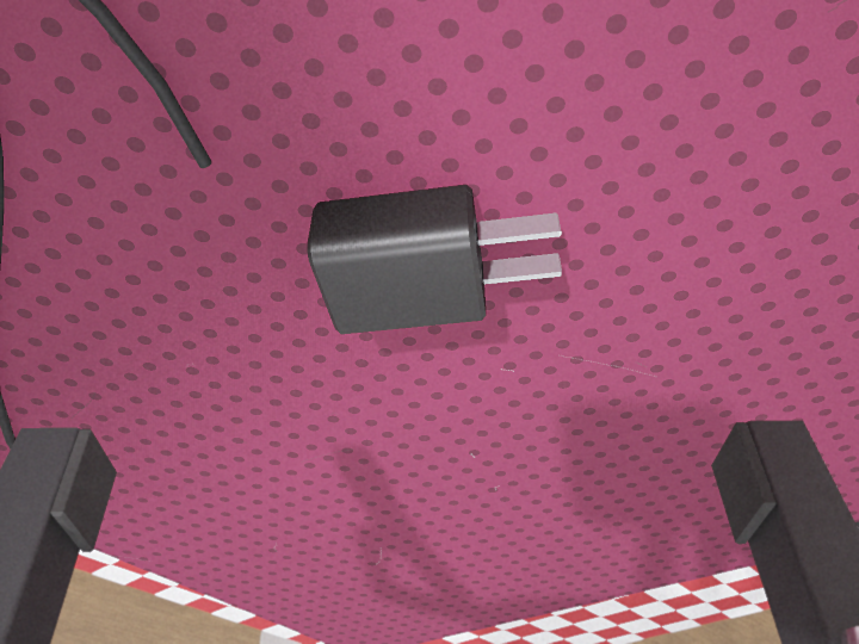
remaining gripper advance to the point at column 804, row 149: 67 millimetres
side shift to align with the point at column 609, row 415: 62 millimetres to the right
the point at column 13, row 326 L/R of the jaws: Left
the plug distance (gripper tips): 49 millimetres
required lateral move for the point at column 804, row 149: Right
